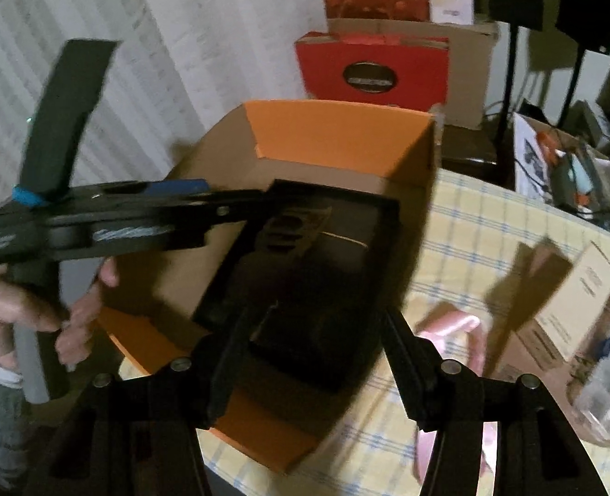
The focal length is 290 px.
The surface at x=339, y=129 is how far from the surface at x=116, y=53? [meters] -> about 0.305 m
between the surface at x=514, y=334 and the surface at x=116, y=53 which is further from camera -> the surface at x=116, y=53
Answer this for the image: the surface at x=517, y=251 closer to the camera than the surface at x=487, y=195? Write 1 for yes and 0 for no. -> 1
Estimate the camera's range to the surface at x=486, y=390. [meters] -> about 0.062 m
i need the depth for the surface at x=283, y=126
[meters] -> about 0.323 m
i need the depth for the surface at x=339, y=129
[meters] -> about 0.290 m
